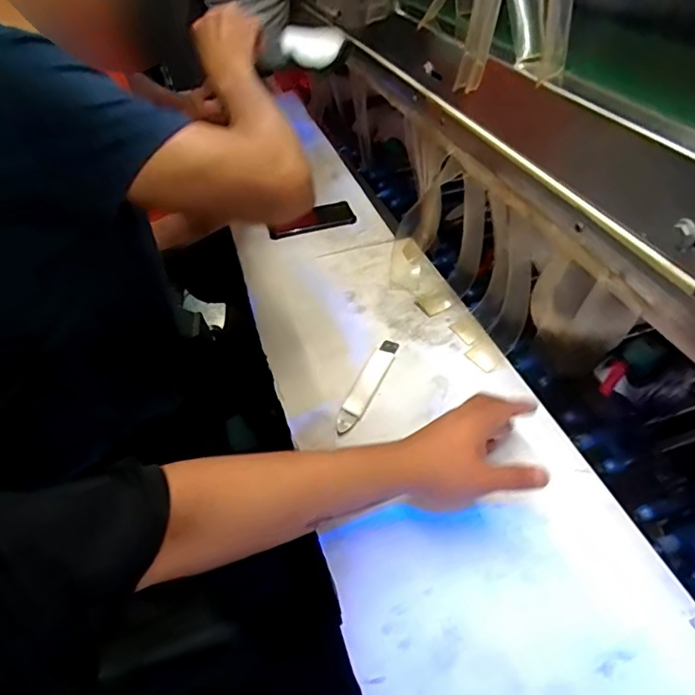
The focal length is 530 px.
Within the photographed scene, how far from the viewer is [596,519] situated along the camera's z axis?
0.527m

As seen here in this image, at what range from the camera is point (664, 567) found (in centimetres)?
48.7

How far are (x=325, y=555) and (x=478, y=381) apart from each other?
0.954 ft

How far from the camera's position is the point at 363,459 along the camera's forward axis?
466 millimetres

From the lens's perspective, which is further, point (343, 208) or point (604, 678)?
point (343, 208)

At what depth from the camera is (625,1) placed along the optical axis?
3.701ft

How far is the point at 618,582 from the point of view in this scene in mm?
478

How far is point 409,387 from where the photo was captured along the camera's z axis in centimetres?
67.0

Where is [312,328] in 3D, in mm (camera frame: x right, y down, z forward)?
(-51, -28, 779)

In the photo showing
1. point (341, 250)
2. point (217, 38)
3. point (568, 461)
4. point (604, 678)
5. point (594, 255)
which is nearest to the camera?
point (604, 678)

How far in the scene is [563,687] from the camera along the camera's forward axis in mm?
421

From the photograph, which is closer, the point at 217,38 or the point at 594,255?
the point at 594,255

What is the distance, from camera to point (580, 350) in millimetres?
684

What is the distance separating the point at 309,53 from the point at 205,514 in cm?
68.6

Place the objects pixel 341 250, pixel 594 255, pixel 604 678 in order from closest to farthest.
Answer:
pixel 604 678 → pixel 594 255 → pixel 341 250

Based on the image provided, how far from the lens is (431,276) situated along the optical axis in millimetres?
836

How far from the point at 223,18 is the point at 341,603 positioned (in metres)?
0.708

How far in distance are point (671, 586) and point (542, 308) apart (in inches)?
11.33

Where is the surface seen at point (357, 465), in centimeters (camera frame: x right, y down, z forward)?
(0.9, 10.3, 46.4)

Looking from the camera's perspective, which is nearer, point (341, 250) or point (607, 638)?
point (607, 638)

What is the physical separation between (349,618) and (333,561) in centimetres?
5.3

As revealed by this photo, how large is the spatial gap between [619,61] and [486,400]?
3.379 feet

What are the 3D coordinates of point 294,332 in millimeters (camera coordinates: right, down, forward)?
(-78, -23, 776)
